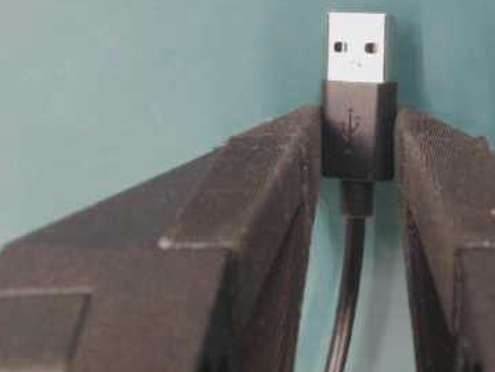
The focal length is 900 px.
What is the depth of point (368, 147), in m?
0.161
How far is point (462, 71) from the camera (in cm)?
16.3
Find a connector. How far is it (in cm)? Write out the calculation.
Pixel: (357, 89)
Edge pixels: (359, 13), (359, 181)
Size in the image = 181 - 13 = 168 px
Physical size ≈ 3.0 cm
Depth = focal length * physical size / size in the image = 900 * 3.0 / 168 = 16.1 cm
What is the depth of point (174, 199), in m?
0.094
